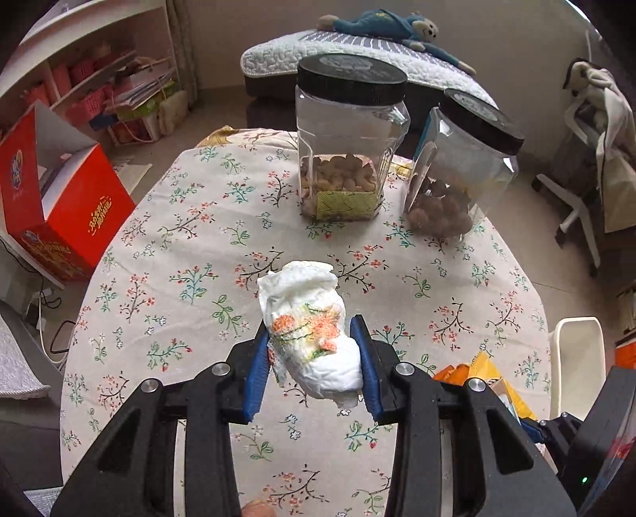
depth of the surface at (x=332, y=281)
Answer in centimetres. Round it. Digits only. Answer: 10
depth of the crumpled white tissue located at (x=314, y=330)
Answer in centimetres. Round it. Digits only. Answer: 9
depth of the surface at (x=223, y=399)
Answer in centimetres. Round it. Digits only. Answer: 7
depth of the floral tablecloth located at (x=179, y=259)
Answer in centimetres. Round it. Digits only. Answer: 24
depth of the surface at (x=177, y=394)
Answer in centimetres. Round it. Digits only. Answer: 7
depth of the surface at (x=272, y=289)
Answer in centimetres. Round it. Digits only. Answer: 10
